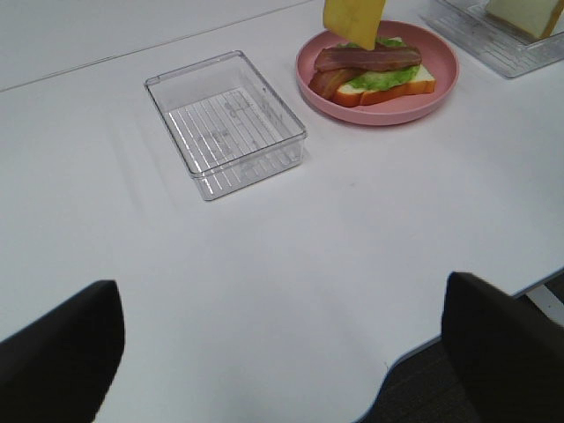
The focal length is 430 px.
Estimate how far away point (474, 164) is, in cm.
48.5
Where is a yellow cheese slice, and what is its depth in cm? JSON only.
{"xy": [353, 19], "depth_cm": 51.8}
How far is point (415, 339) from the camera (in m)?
0.361
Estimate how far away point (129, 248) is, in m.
0.437
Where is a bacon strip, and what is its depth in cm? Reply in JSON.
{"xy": [382, 59], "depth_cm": 55.3}
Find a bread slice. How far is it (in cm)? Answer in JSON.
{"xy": [349, 96], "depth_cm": 54.5}
